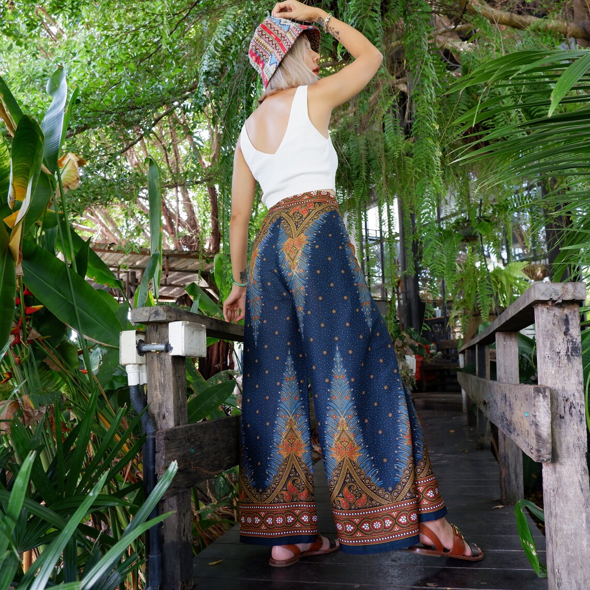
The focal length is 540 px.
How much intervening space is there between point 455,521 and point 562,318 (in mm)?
1016

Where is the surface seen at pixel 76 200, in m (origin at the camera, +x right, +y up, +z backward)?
(-1.16, 0.51, -2.89)

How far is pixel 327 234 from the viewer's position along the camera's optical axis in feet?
4.58

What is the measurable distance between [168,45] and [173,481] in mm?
2024

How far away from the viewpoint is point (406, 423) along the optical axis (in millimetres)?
1336

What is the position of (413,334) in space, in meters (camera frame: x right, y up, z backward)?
(1.51, -0.50, -6.88)

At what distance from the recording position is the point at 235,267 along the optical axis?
5.28 feet

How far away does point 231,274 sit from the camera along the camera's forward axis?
1.93 meters

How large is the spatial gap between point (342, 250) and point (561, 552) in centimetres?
80

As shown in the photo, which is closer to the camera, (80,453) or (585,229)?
(80,453)

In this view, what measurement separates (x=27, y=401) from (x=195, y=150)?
1360mm

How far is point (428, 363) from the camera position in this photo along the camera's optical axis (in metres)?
7.02

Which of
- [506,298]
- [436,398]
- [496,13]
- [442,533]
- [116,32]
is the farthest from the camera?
[436,398]

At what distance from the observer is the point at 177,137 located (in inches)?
241

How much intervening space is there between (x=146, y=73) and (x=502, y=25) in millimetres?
1636

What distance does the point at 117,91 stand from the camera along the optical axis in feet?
8.47

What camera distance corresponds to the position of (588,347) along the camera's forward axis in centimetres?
145

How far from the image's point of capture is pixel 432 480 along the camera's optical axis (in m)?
1.33

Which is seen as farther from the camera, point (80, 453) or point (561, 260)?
point (561, 260)

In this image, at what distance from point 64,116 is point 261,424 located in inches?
35.7

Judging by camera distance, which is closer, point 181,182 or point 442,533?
point 442,533

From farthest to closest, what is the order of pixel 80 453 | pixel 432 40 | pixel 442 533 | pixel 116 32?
pixel 116 32 > pixel 432 40 > pixel 442 533 > pixel 80 453

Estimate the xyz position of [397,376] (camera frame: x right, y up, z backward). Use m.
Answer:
(0.26, -0.21, -1.37)
